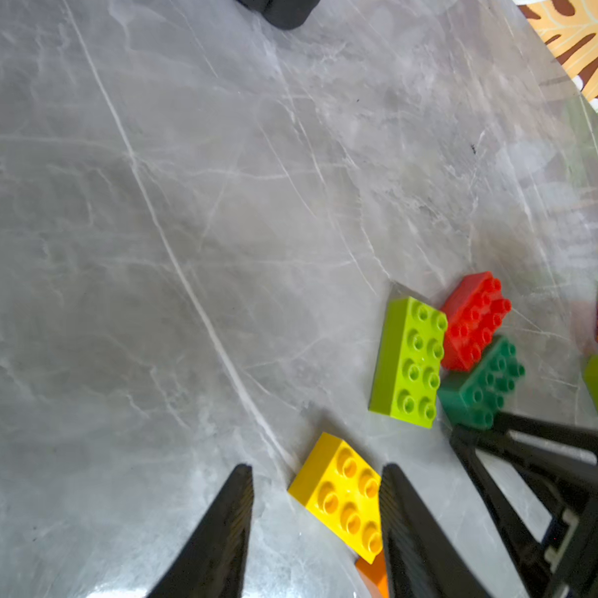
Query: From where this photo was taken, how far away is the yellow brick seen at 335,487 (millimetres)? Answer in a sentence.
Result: The yellow brick seen at 335,487 sits about 154 mm away.
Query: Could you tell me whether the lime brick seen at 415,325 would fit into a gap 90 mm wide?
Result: yes
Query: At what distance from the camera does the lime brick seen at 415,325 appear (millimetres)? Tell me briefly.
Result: Maybe 194 mm.
